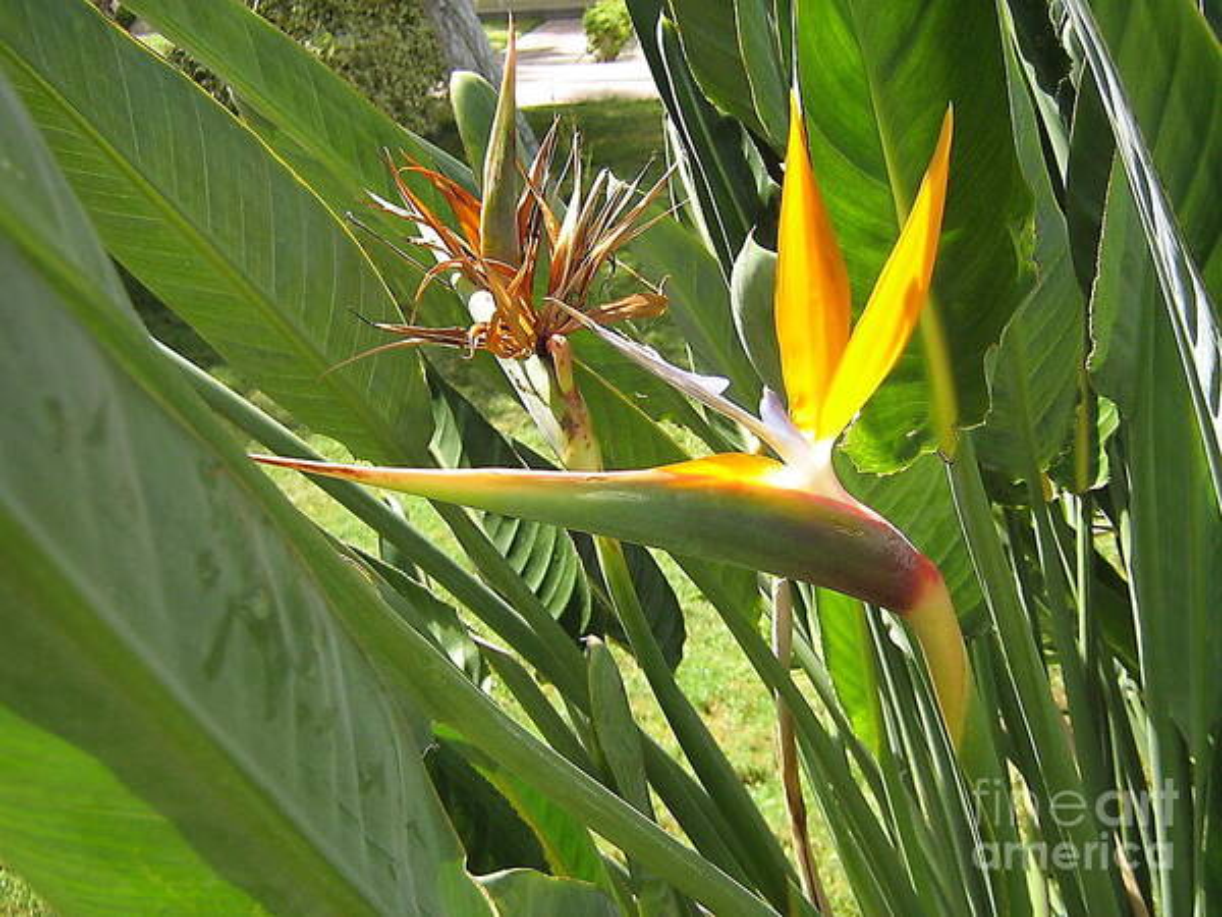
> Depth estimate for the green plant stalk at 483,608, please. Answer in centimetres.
80.7 centimetres
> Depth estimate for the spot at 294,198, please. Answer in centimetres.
76.3 centimetres
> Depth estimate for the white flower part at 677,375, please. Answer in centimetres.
57.3 centimetres
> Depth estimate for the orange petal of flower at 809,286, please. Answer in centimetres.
56.8 centimetres
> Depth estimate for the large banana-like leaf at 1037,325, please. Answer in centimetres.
83.8 centimetres
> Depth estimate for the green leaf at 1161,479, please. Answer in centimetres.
79.5 centimetres
